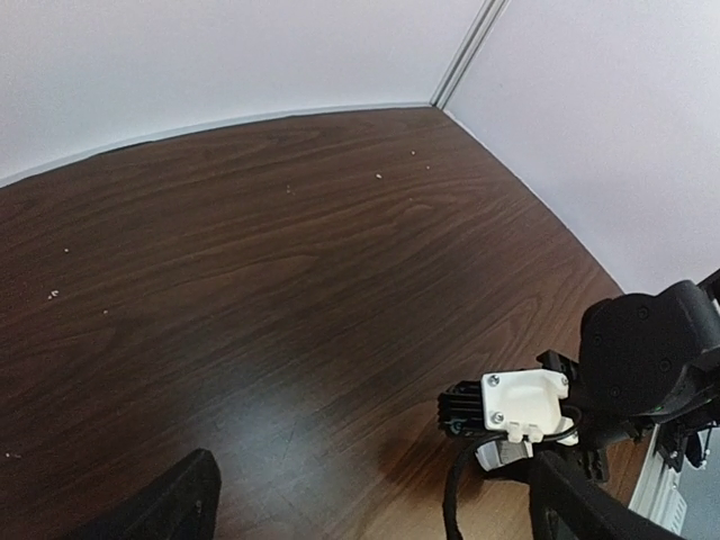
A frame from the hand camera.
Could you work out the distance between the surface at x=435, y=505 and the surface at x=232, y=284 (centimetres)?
26.0

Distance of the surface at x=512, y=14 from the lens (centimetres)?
60.4

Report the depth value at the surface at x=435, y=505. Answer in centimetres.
27.0

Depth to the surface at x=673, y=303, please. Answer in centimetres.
12.9

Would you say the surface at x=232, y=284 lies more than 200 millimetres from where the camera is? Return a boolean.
True

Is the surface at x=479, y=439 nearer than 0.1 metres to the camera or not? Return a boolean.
False

